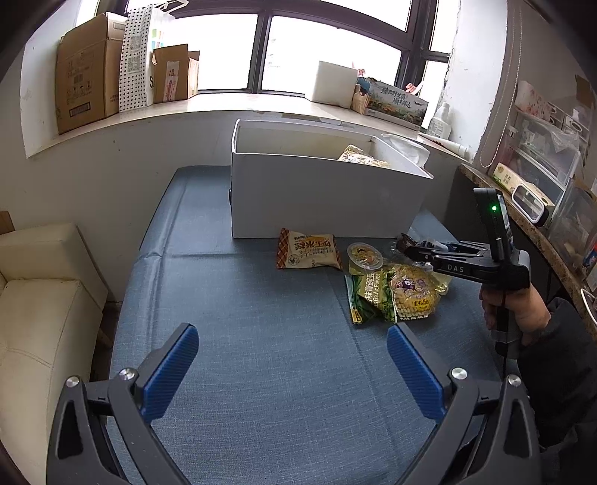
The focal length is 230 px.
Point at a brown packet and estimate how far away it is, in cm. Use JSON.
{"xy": [299, 251], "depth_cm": 28.1}
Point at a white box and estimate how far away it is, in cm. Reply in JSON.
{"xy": [291, 181], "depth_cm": 25.6}
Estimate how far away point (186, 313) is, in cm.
21.3
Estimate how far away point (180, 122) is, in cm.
38.4
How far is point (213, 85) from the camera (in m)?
0.744
